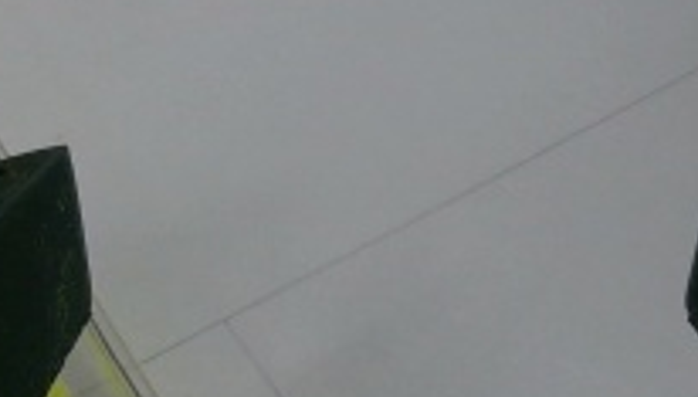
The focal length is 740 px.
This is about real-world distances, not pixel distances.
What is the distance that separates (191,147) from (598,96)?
0.16 metres

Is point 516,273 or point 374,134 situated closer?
point 516,273

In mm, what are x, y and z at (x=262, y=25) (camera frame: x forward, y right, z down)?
(283, -33, -65)

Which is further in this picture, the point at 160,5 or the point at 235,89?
the point at 160,5

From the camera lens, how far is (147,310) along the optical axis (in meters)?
0.19

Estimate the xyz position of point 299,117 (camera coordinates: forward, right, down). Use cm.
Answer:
(25.3, -1.7, -2.7)

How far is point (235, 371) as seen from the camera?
186 millimetres

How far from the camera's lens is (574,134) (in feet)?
0.89

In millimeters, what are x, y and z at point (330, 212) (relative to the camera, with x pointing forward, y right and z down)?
(227, -6, 4)

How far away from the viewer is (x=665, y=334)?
21.6 cm

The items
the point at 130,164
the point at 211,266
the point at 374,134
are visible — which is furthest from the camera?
the point at 374,134

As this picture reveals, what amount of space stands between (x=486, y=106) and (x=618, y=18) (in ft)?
0.32

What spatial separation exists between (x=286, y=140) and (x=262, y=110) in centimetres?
1.6

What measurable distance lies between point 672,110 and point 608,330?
116 millimetres

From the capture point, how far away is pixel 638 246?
0.782 ft

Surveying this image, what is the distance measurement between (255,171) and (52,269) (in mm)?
146

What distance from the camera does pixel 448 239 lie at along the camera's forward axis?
22.7 cm

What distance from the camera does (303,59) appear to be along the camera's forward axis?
27.4cm

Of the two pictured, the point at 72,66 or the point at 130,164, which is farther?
the point at 72,66

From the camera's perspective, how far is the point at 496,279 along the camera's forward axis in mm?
220

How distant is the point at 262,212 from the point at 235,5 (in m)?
0.10

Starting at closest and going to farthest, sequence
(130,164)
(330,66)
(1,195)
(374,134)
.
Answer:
(1,195), (130,164), (374,134), (330,66)

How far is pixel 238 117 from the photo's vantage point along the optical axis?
0.25 metres
